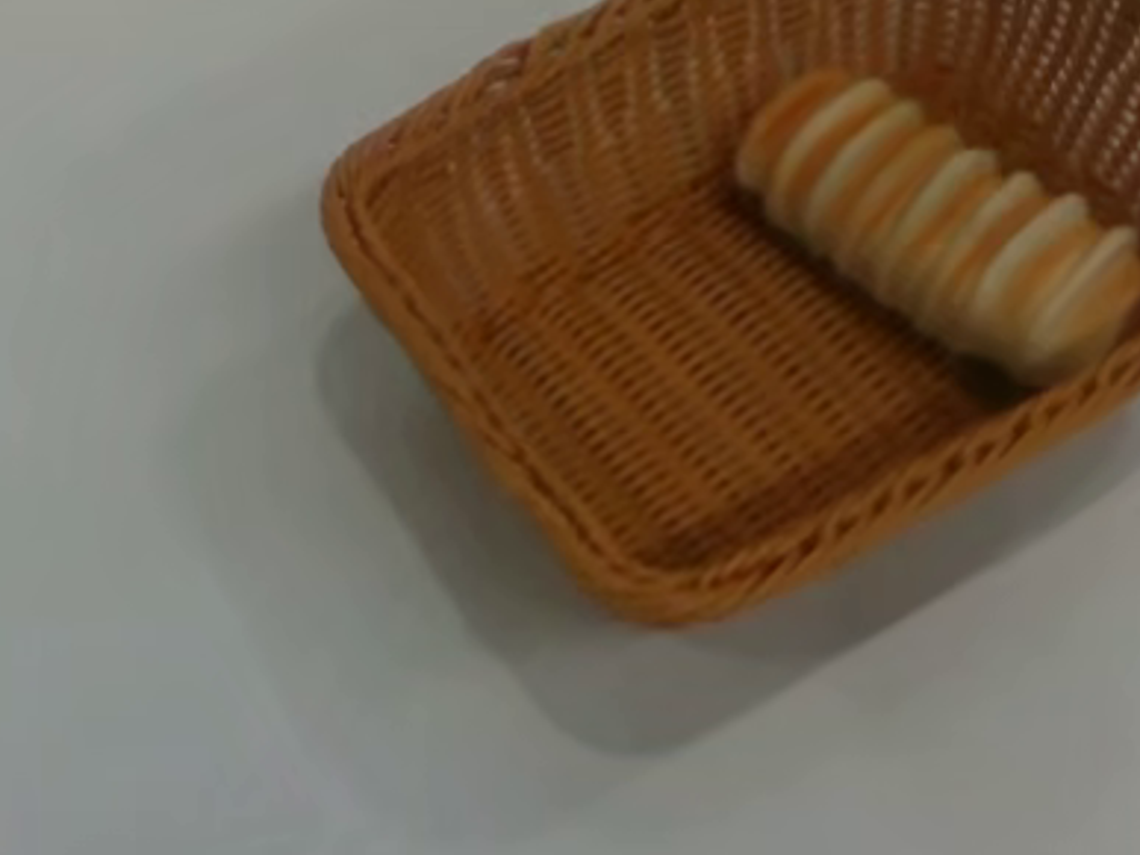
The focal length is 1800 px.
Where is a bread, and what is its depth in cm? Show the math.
Location: (952, 216)
Endpoints: (891, 310), (986, 147)
Size in pixels = √((986 - 891)² + (310 - 147)²) = 189 px
Actual size ≈ 6.0 cm
Depth = focal length · actual size / size in pixels = 1800 · 6.0 / 189 = 57.1 cm
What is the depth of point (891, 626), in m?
0.59
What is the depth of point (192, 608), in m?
0.60
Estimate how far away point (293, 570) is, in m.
0.61
